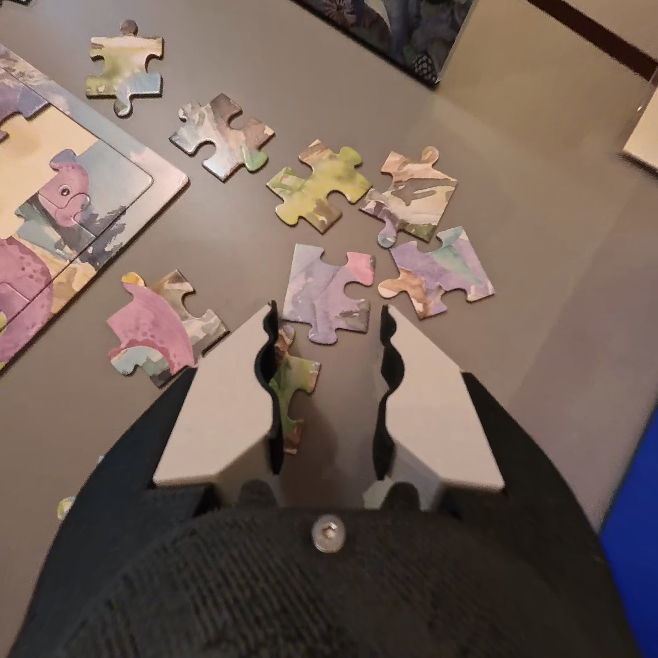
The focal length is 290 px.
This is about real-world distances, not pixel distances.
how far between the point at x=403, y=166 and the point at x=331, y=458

My estimate is 17.5 centimeters.

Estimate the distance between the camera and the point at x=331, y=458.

Around 14.3 centimeters.

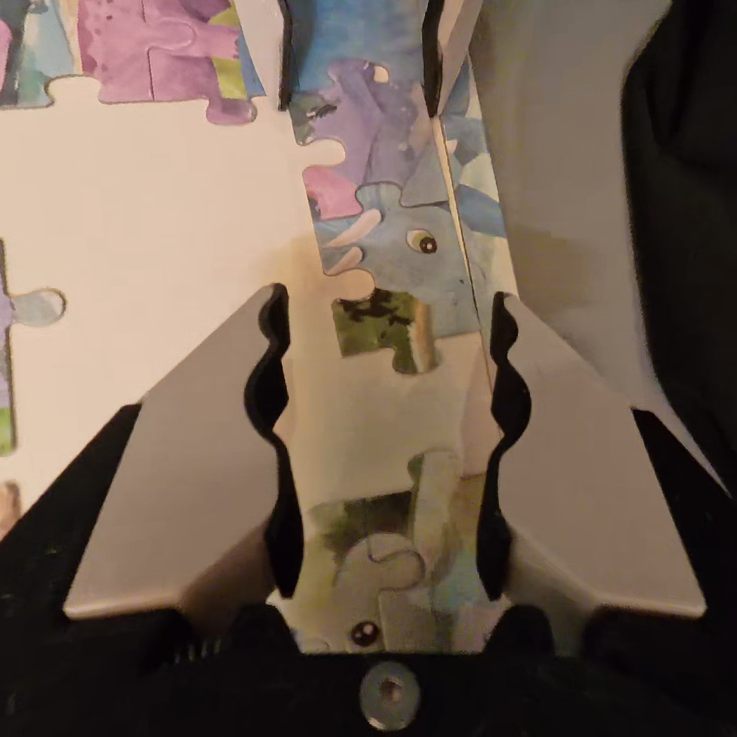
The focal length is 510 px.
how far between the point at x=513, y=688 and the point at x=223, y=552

My estimate is 3.9 centimeters.

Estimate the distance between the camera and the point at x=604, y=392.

Around 9.4 centimeters.

